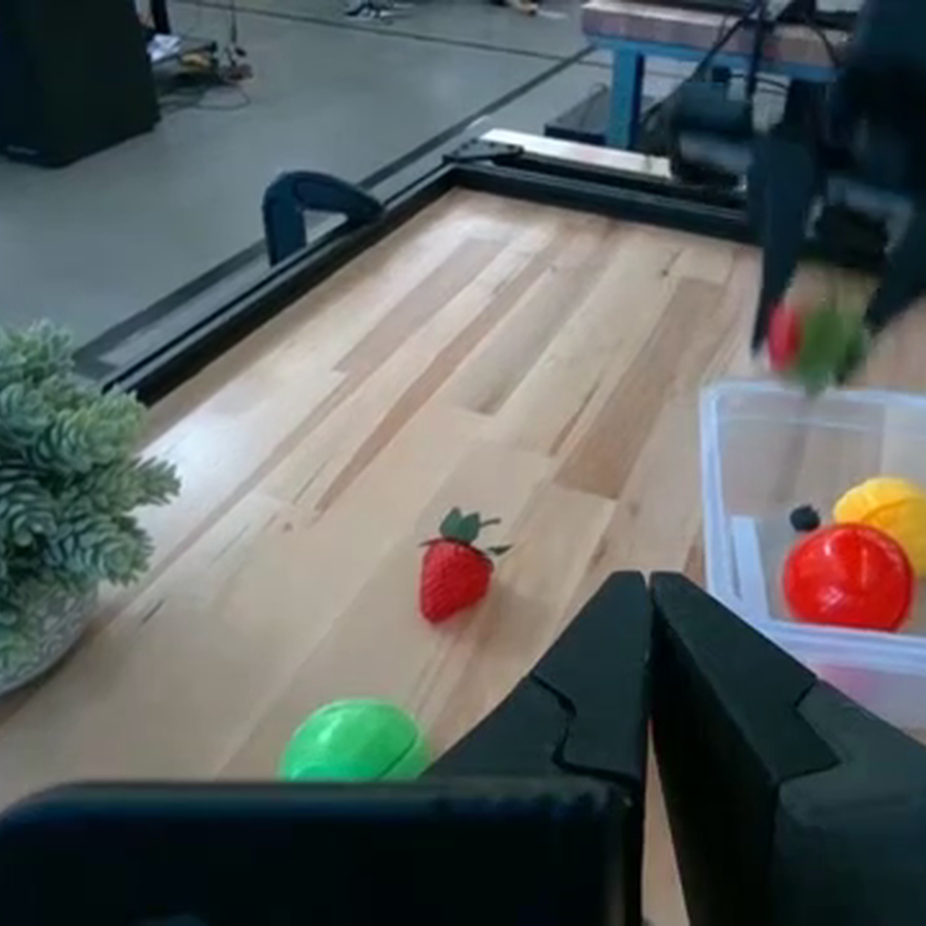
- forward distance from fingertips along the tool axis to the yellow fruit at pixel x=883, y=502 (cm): 26.6
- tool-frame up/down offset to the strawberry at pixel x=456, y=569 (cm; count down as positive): 11.0
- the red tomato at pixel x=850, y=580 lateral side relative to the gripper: right
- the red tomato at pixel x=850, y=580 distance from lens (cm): 35.0
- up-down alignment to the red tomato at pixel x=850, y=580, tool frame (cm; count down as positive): 10.7
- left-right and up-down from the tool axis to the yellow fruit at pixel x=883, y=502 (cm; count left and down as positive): -12.9, 9.2
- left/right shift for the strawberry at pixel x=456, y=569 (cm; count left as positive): 6.7
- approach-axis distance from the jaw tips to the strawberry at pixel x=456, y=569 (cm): 23.2
